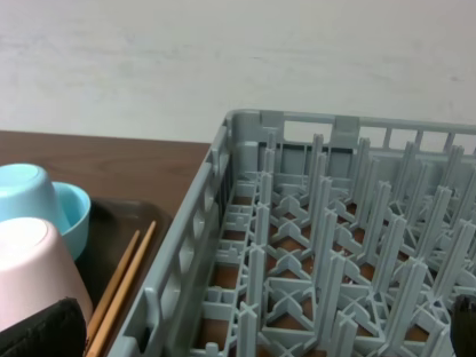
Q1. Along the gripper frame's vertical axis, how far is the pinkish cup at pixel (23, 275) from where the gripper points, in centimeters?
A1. down 7.3

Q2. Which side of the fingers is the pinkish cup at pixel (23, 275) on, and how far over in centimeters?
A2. left 15.2

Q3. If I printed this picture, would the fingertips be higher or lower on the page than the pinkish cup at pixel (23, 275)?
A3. lower

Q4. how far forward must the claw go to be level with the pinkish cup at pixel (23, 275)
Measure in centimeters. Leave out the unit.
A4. 11.9

